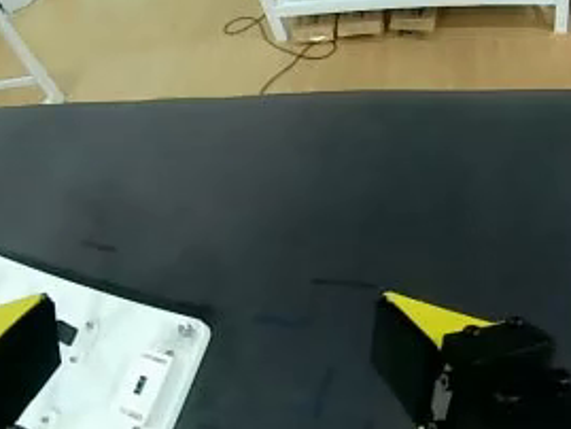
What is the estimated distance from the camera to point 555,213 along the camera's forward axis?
26.6 centimetres

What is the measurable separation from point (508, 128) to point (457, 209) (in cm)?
8.4

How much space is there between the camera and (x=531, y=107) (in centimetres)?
31.6

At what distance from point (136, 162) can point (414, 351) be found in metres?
0.38

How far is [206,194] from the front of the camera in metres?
0.37

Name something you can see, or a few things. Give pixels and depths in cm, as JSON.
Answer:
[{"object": "board", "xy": [122, 425], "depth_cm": 26.7}]

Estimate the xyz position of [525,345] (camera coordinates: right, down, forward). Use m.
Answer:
(0.047, 0.027, 0.076)

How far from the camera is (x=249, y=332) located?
0.29 meters

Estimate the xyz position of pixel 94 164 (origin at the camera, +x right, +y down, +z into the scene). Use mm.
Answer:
(-201, -49, 444)

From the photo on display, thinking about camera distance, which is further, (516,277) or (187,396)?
(187,396)

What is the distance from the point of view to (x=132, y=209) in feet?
1.28

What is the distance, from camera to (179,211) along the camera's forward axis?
37.2cm

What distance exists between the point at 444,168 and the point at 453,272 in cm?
8.2

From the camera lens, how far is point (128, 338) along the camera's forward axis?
1.005ft

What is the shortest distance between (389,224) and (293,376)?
0.394 feet

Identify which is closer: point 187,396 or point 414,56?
point 187,396

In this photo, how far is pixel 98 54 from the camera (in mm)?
2013

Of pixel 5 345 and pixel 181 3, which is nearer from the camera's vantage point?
pixel 5 345
